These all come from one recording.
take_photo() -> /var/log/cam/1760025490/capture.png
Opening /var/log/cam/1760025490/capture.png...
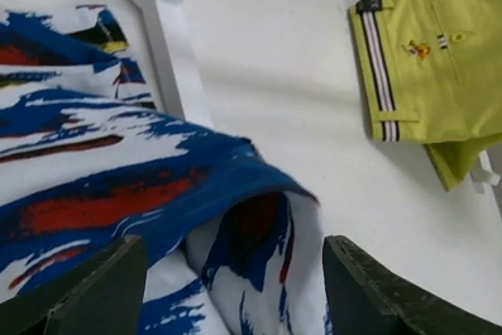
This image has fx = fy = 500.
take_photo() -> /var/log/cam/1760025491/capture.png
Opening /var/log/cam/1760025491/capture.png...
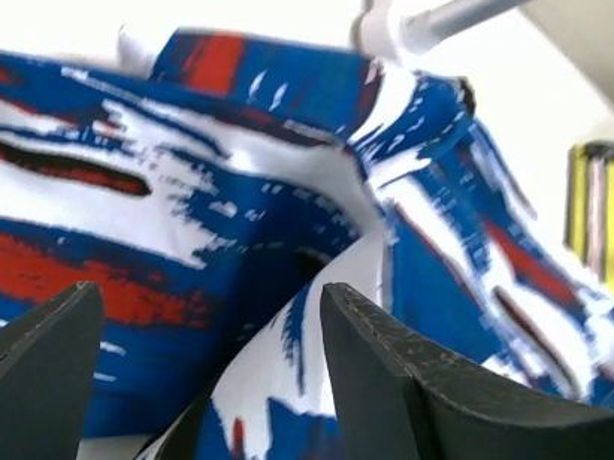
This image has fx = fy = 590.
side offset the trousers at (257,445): right: 0.6 inches
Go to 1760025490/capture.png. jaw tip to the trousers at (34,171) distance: 7.3 inches
